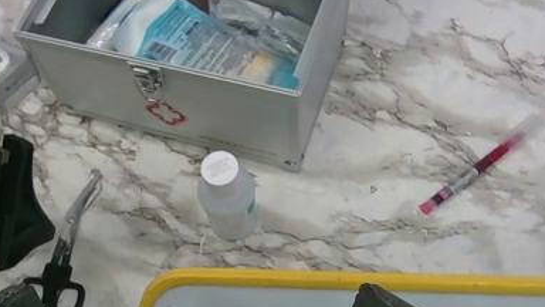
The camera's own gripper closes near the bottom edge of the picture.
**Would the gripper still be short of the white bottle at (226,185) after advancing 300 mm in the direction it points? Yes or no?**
no

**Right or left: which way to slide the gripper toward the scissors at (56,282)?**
left

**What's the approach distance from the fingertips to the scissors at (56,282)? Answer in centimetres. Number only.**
20.4

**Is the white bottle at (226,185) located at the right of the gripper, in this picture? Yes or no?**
yes

